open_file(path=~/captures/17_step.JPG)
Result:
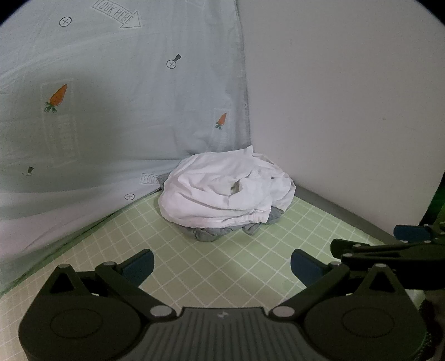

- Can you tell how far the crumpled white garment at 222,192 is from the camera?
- 494 millimeters
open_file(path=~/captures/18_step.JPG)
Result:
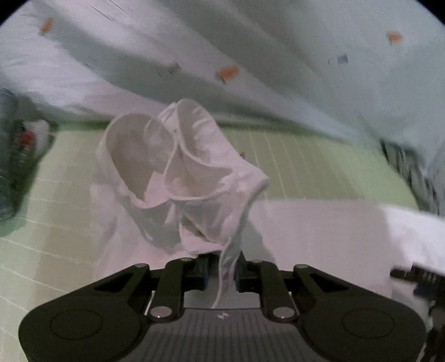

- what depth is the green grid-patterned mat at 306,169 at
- 403 millimeters
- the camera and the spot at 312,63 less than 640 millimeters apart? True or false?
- true
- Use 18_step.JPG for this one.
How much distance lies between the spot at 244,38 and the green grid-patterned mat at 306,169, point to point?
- 307 millimeters
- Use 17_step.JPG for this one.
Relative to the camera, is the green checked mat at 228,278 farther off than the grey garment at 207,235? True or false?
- false
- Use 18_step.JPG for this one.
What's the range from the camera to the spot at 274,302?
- 64 millimeters
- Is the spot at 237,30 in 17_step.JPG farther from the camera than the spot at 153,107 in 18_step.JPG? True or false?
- true
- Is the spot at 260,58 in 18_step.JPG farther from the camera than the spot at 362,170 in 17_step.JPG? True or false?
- false
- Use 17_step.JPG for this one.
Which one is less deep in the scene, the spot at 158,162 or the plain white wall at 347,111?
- the plain white wall at 347,111
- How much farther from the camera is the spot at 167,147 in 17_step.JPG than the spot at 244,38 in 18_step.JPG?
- 278 millimeters
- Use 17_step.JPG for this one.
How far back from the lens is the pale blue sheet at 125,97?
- 436 millimeters
